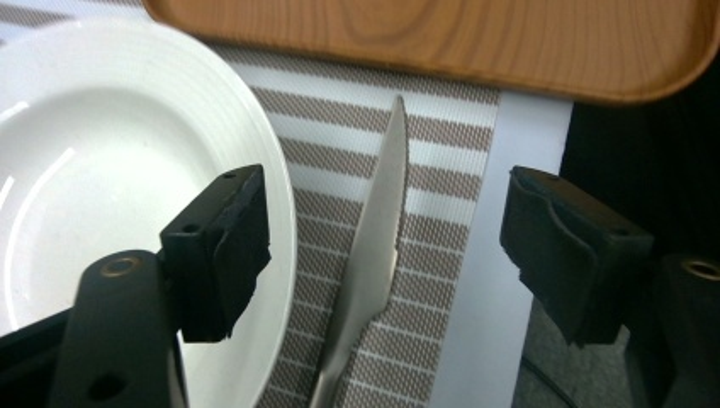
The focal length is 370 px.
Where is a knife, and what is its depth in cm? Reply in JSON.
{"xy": [374, 247], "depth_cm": 16.3}
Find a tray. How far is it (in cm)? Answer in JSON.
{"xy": [442, 34], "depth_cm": 17.3}
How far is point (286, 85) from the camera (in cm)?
18.4
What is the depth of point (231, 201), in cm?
8.2
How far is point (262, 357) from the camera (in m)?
0.131
